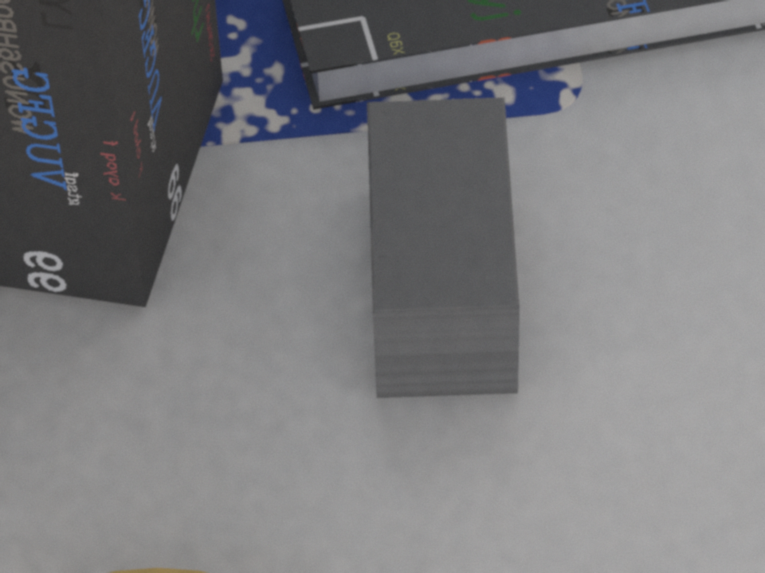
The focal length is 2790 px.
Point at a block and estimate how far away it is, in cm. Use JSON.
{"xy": [442, 248], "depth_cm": 62.0}
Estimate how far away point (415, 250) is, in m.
0.619
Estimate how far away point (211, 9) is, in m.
0.673
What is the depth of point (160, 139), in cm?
64.1
